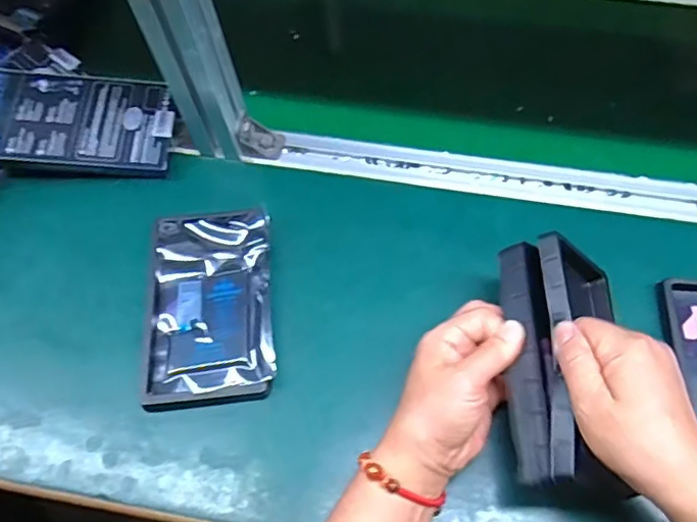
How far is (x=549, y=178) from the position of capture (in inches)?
20.69

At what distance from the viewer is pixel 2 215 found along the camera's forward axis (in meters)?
0.53

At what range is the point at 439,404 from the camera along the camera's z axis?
34.8cm

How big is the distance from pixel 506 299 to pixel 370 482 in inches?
5.89

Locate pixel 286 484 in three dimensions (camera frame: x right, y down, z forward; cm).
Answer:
(-4.3, 15.5, 40.9)

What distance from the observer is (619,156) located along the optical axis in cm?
52.2

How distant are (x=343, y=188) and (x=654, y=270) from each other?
0.907 ft

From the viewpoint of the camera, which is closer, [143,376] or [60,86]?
[143,376]

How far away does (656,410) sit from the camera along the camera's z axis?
0.30 metres

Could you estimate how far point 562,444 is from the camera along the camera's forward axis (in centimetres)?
32.9

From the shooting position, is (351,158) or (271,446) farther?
(351,158)

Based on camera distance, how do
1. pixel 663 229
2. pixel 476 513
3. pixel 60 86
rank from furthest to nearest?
1. pixel 60 86
2. pixel 663 229
3. pixel 476 513

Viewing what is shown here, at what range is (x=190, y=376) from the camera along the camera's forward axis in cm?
44.2

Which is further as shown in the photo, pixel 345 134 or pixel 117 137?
pixel 345 134

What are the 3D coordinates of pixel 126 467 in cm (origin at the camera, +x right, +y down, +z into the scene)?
(-15.5, 14.5, 42.1)

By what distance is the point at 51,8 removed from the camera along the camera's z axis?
2.015 ft

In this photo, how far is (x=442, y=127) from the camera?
23.20 inches

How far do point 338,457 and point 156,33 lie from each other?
13.13 inches

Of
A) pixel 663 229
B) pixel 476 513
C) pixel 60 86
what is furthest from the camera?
pixel 60 86

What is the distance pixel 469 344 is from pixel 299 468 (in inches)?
5.92

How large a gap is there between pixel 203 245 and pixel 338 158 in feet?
0.49

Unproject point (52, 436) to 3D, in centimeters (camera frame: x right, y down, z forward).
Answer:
(-21.2, 12.6, 43.5)
